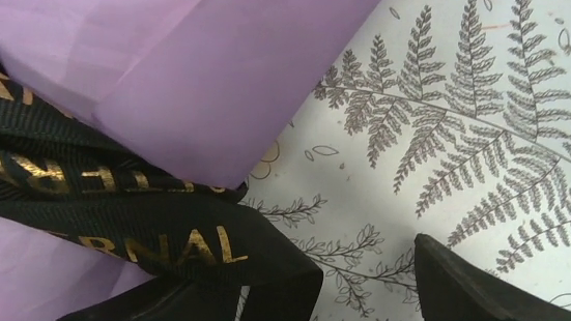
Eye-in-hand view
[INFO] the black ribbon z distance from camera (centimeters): 8.5
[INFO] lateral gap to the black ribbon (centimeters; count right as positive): -5.3
